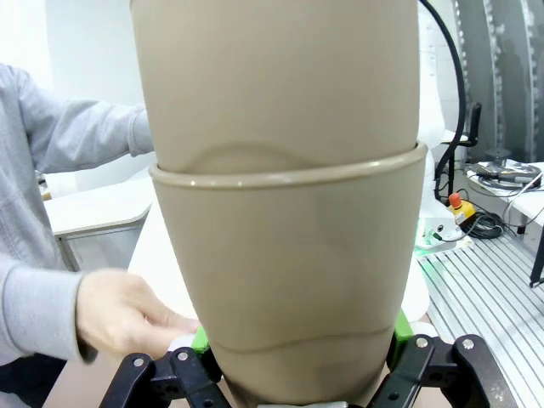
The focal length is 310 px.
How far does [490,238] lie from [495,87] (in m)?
3.348

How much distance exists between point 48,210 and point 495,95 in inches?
173.25

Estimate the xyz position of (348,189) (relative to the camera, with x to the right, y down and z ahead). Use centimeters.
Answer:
(1.5, -0.4, 5.8)

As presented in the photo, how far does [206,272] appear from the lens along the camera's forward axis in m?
0.071

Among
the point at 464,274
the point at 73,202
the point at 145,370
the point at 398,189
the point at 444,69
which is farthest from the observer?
the point at 444,69

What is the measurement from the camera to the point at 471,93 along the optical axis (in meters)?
3.367

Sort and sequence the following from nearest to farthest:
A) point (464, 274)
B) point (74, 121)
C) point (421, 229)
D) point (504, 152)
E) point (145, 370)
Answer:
point (145, 370) → point (74, 121) → point (464, 274) → point (421, 229) → point (504, 152)

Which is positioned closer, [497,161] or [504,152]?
[497,161]

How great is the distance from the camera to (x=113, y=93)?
2.164 meters

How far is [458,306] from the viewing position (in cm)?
58.4

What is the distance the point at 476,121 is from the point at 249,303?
2.799 meters

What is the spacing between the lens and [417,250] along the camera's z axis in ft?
2.647

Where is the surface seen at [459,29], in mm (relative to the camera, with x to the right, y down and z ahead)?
(2520, -2450, 3116)

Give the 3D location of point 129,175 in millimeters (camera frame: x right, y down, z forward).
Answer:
(-1223, -295, 2418)

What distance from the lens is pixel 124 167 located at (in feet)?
7.635

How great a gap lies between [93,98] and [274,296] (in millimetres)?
2399

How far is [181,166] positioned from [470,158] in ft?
14.654

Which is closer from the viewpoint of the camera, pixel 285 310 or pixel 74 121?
pixel 285 310

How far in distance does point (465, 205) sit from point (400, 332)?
3.113 ft

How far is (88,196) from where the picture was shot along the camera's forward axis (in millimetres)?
1428

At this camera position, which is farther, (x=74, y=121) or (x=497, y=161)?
(x=497, y=161)

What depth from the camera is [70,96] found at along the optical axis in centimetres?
162.0

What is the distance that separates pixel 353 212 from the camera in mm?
61
